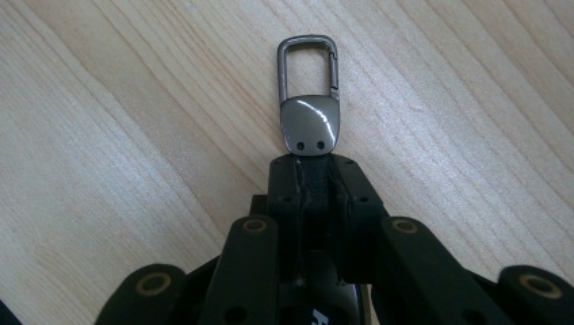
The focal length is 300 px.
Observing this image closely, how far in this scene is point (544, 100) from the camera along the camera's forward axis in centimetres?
10.7

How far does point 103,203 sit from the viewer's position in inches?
4.48

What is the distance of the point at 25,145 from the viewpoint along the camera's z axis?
11.4 centimetres

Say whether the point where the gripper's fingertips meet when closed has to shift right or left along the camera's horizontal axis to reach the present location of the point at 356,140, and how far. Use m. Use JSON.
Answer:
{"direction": "right", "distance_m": 0.017}

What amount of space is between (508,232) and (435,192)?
0.03 m

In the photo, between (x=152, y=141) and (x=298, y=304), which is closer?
(x=298, y=304)

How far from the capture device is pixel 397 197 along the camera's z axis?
0.11 metres

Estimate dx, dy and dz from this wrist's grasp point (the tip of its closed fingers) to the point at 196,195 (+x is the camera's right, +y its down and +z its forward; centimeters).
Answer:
(-4.3, 0.6, 0.0)

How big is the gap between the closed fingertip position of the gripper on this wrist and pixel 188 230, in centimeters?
5.1

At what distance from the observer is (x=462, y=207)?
110mm

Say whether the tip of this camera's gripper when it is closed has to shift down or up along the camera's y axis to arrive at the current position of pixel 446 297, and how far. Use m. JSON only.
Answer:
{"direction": "down", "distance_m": 0.016}

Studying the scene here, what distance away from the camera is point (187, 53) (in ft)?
0.36

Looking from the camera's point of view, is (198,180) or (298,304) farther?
(198,180)

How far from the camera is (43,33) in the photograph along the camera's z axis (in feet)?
0.36

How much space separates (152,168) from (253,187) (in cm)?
4.0

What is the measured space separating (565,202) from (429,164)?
0.05 m

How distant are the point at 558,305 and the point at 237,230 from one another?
60 mm

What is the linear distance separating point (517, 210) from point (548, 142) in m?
0.03

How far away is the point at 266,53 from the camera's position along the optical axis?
0.11 m

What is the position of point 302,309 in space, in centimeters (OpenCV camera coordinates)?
(0.4, 4.0, 7.9)

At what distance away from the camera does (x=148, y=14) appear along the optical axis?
11.0 cm

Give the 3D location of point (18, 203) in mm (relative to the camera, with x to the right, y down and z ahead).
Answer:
(-105, 16, 115)

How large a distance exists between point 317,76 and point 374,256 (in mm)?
66

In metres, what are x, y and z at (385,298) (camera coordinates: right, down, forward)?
(0.023, 0.032, 0.069)
